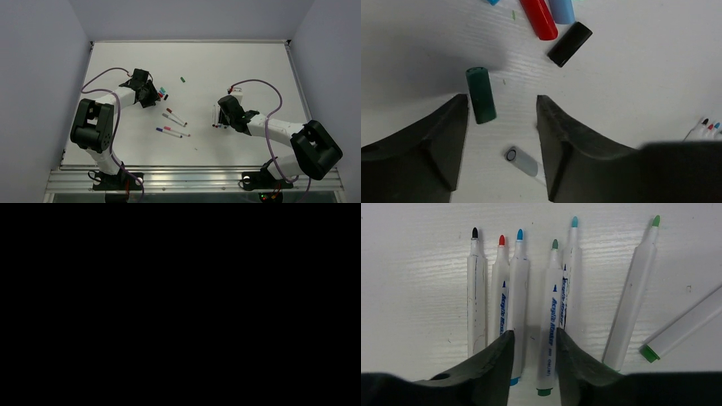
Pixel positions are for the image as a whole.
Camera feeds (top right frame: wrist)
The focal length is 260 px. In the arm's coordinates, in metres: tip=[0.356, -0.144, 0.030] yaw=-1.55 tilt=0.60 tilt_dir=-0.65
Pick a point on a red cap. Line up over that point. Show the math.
Red cap: pixel (538, 14)
Spot straight below the gripper: (492, 86)
Error right in the image ≈ 0.027 m
Error up in the image ≈ 0.044 m
Image right, in the arm's axes = (cos(yaw), sin(yaw)) = (cos(-1.55), sin(-1.55)) = (0.021, -1.000)
Image up, in the arm's axes = (-sin(yaw), cos(yaw)) = (1.000, 0.021)
Move = error right × image right + error up × image up = 0.027 × (0.021, -1.000) + 0.044 × (1.000, 0.021) = (0.045, -0.026) m
New position = tip + move = (0.356, -0.144) + (0.045, -0.026) = (0.401, -0.170) m
Length of the move = √(0.045² + (-0.026)²) = 0.052 m
Already lined up (within 0.02 m)? 0.052 ≥ 0.02, so no
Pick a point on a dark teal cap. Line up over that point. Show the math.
Dark teal cap: pixel (482, 95)
Spot straight below the gripper: (492, 86)
Error right in the image ≈ -0.009 m
Error up in the image ≈ 0.000 m
Image right, in the arm's axes = (cos(yaw), sin(yaw)) = (cos(-1.55), sin(-1.55)) = (0.021, -1.000)
Image up, in the arm's axes = (-sin(yaw), cos(yaw)) = (1.000, 0.021)
Move = error right × image right + error up × image up = -0.009 × (0.021, -1.000) + 0.000 × (1.000, 0.021) = (0.000, 0.009) m
New position = tip + move = (0.356, -0.144) + (0.000, 0.009) = (0.356, -0.135) m
Length of the move = √(0.000² + 0.009²) = 0.009 m
Already lined up (within 0.02 m)? 0.009 < 0.02, so yes
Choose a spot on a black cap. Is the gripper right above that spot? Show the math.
Black cap: pixel (570, 44)
Spot straight below the gripper: (492, 86)
Error right in the image ≈ 0.050 m
Error up in the image ≈ 0.023 m
Image right, in the arm's axes = (cos(yaw), sin(yaw)) = (cos(-1.55), sin(-1.55)) = (0.021, -1.000)
Image up, in the arm's axes = (-sin(yaw), cos(yaw)) = (1.000, 0.021)
Move = error right × image right + error up × image up = 0.050 × (0.021, -1.000) + 0.023 × (1.000, 0.021) = (0.024, -0.050) m
New position = tip + move = (0.356, -0.144) + (0.024, -0.050) = (0.380, -0.194) m
Length of the move = √(0.024² + (-0.050)²) = 0.055 m
Lined up (within 0.02 m)? 0.055 ≥ 0.02, so no
